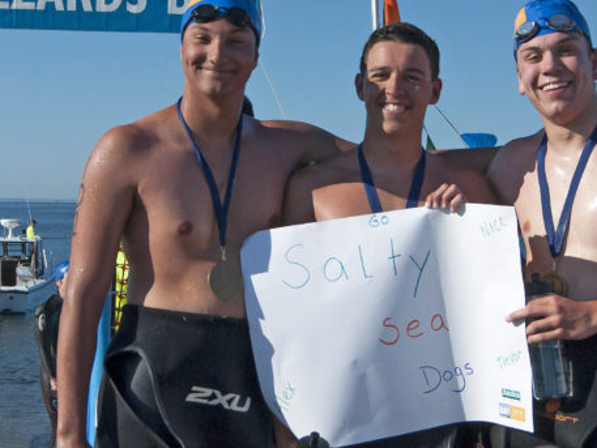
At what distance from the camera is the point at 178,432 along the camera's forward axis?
262 cm

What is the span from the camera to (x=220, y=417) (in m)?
2.66

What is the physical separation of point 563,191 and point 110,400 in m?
1.57

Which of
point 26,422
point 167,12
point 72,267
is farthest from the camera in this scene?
point 26,422

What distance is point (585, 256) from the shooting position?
9.17ft

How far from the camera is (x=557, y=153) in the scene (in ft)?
9.69

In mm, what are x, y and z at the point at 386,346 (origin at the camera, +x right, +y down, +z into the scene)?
(278, 391, 2827)

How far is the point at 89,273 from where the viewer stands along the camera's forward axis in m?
2.70

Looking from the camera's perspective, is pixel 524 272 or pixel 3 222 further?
pixel 3 222

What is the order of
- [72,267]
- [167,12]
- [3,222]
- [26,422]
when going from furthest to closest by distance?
1. [3,222]
2. [26,422]
3. [167,12]
4. [72,267]

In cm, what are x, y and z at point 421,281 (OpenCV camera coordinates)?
(39, 18, 284)

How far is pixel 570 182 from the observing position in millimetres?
2858

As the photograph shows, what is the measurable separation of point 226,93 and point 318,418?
41.7 inches

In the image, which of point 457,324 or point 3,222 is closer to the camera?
point 457,324

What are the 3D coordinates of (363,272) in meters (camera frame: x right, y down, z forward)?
(0.21, 0.15, 2.84)

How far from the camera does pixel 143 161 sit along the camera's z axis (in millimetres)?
2754

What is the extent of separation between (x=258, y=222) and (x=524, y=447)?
109 centimetres

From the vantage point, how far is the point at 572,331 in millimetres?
2645

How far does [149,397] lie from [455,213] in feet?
3.63

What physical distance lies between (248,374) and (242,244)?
41 cm

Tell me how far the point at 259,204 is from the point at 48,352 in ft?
10.1

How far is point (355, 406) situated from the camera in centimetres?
279

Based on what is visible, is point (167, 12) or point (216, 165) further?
point (167, 12)
